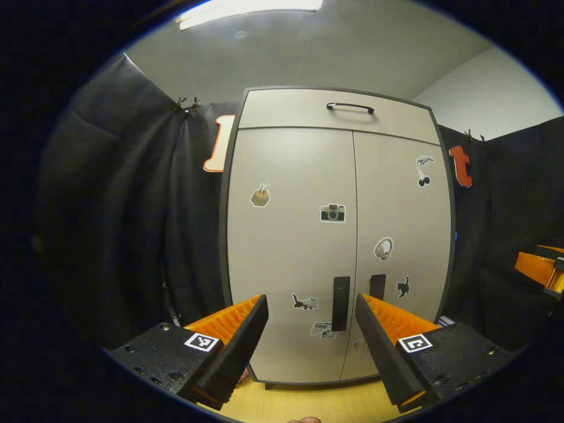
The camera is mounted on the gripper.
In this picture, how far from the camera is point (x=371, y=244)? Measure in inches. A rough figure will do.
13 in.
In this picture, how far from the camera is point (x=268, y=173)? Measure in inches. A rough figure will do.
14 in.
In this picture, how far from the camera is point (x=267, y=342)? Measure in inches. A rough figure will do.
13 in.
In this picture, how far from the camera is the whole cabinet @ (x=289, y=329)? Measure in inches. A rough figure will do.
12 in.
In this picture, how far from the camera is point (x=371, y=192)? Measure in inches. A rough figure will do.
13 in.
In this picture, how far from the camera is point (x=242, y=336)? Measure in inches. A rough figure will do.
3 in.
